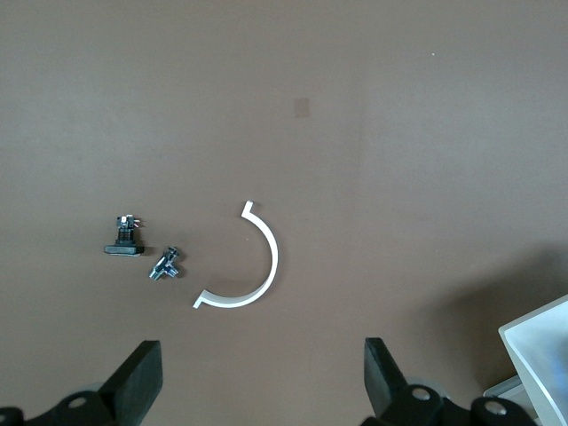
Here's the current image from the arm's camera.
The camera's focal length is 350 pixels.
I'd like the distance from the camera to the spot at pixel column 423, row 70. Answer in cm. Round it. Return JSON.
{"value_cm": 52}
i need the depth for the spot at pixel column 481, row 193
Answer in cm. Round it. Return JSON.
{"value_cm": 54}
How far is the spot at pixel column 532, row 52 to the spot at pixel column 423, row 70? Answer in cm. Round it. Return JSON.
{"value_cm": 16}
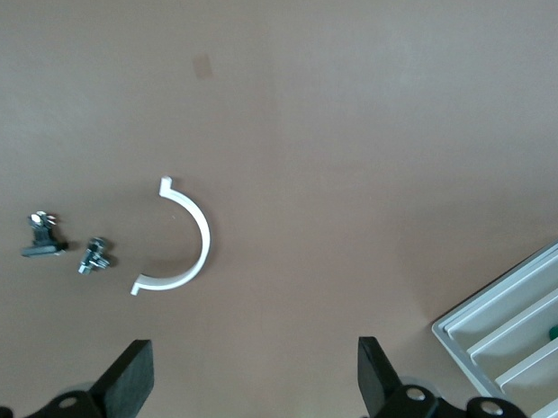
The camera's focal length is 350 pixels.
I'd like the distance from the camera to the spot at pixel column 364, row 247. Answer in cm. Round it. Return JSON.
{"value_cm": 57}
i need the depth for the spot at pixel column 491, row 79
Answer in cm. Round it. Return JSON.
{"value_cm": 51}
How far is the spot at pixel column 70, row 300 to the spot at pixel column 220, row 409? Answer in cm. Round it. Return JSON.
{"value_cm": 33}
